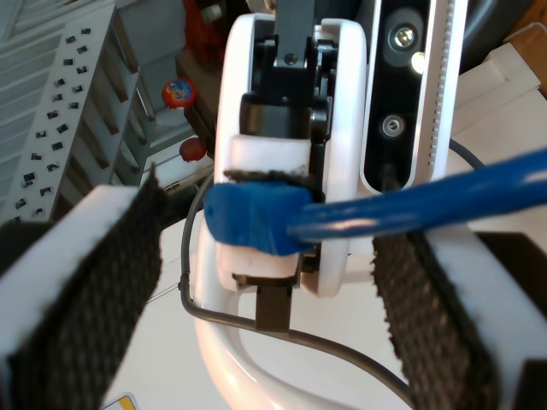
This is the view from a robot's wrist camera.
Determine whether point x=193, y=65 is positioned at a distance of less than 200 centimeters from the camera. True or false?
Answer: False.
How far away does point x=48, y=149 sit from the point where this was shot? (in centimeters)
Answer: 344.4 centimeters.
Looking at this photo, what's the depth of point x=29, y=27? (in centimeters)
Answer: 359.1 centimeters.
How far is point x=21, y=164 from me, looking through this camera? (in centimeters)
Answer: 340.9 centimeters.
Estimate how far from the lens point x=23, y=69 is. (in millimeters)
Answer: 3542 millimeters.
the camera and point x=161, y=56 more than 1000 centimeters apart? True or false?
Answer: False.
